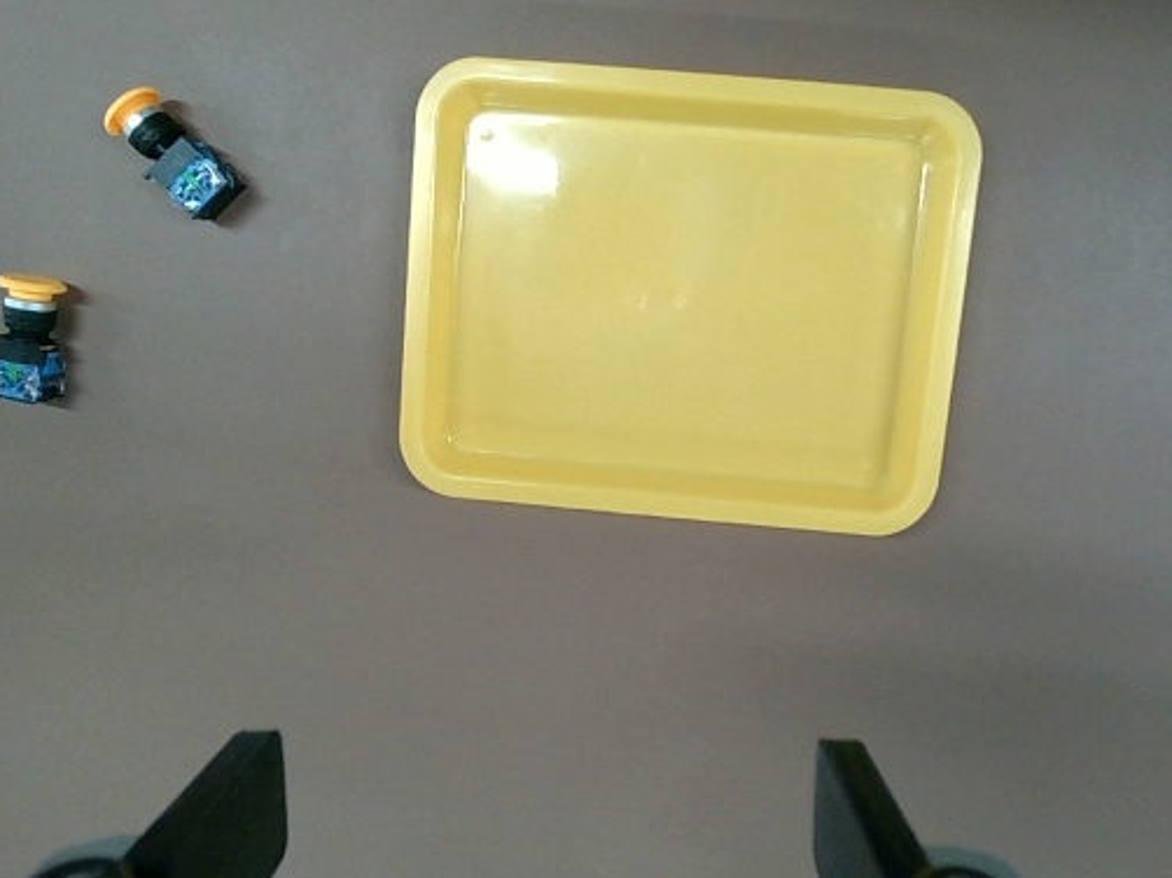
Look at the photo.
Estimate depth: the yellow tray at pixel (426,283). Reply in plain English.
The yellow tray at pixel (426,283) sits 554 mm from the camera.

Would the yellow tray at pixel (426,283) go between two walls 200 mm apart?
No.

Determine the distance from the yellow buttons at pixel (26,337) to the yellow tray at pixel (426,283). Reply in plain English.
The distance of the yellow buttons at pixel (26,337) from the yellow tray at pixel (426,283) is about 264 mm.

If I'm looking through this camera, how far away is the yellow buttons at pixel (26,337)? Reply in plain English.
Measured from the camera, the yellow buttons at pixel (26,337) is 575 mm away.

